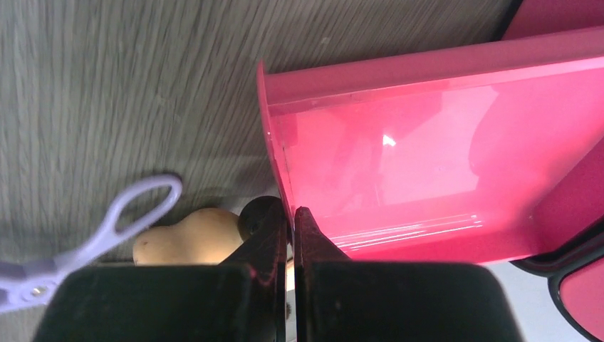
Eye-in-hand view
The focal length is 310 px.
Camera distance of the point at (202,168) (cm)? 15.0
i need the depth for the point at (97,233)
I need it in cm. 13.0
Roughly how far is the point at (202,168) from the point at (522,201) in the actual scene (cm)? 22.5
